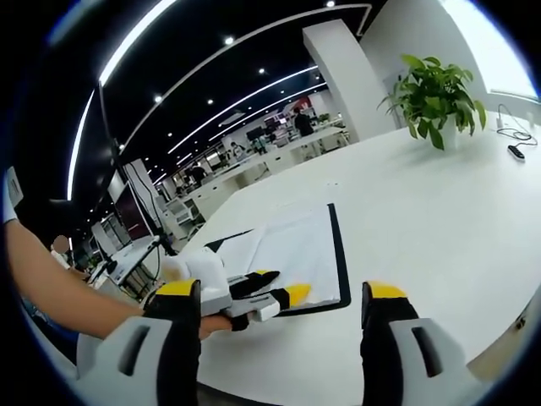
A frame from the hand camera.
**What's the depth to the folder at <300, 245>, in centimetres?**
36.5 centimetres

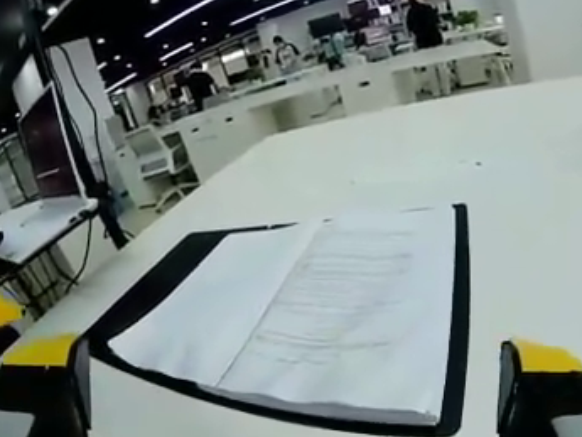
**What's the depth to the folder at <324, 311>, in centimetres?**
33.5 centimetres

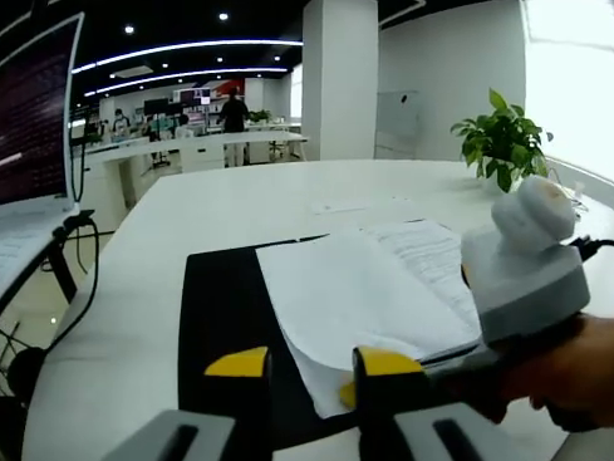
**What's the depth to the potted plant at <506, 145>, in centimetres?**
66.7 centimetres

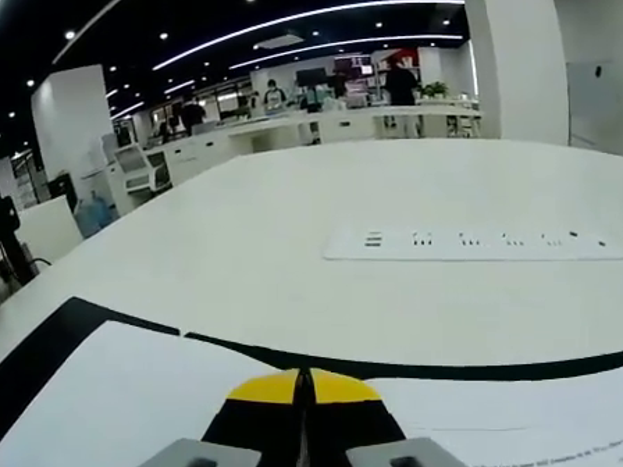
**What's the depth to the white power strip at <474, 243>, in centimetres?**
21.5 centimetres

